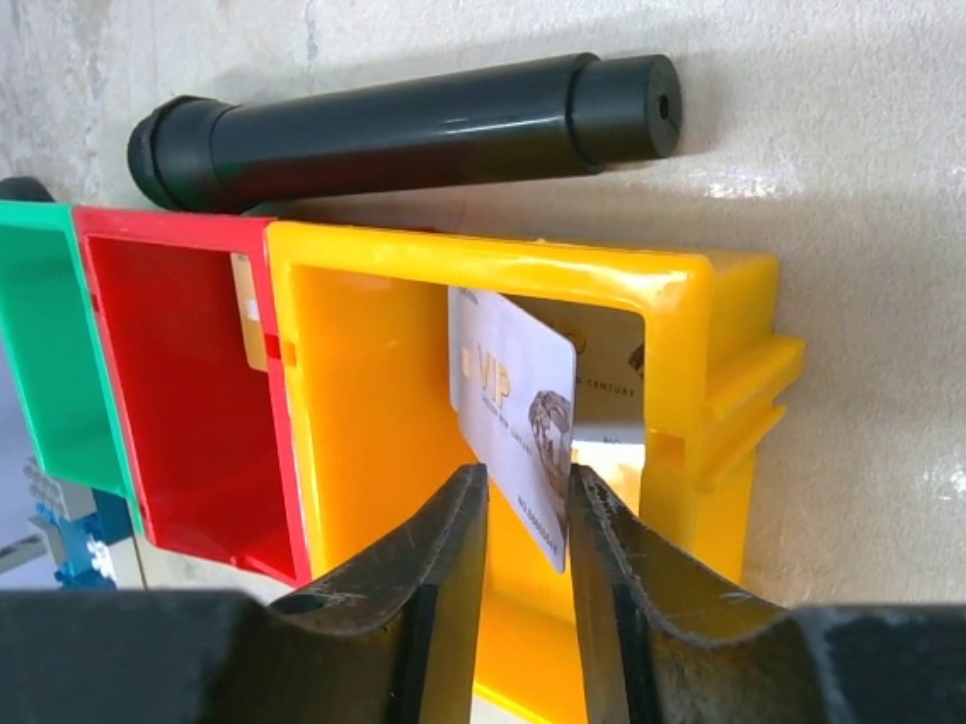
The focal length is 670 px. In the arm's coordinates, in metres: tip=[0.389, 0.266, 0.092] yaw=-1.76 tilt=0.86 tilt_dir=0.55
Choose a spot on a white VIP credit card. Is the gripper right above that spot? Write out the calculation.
White VIP credit card: pixel (510, 365)
Spot straight below the gripper: (537, 474)
Gap right in the image ≈ -0.014 m
Gap up in the image ≈ 0.022 m
Image right, in the arm's axes = (cos(yaw), sin(yaw)) = (cos(-1.76), sin(-1.76)) = (-0.188, -0.982)
Image up, in the arm's axes = (-sin(yaw), cos(yaw)) = (0.982, -0.188)
Move = gap right × image right + gap up × image up = -0.014 × (-0.188, -0.982) + 0.022 × (0.982, -0.188) = (0.024, 0.010) m
Goal = tip + move = (0.389, 0.266) + (0.024, 0.010) = (0.413, 0.276) m
Distance to move = √(0.024² + 0.010²) = 0.026 m
Lined up (within 0.02 m)? 0.026 ≥ 0.02, so no
